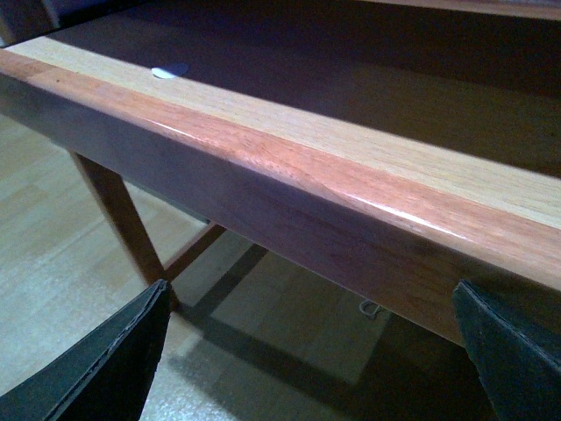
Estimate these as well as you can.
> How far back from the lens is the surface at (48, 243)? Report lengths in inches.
43.0 in.
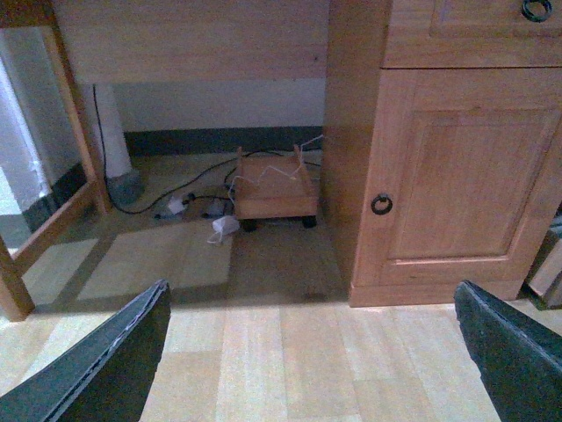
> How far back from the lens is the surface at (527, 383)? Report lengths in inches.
3.0 in.
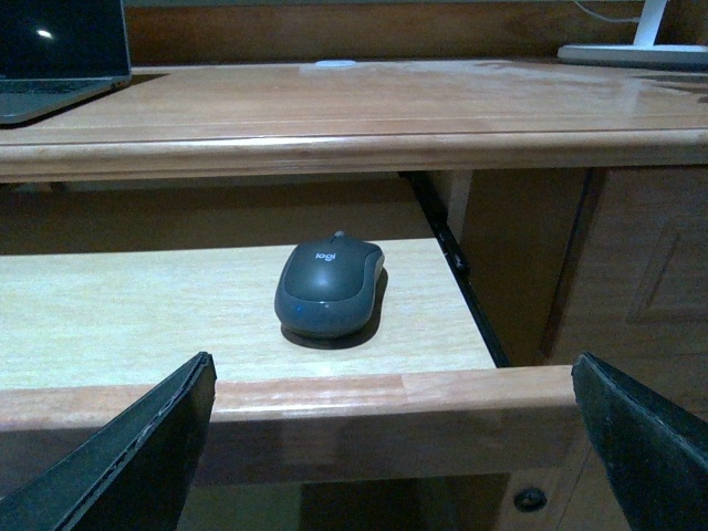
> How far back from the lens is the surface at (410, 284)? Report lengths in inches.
11.3 in.
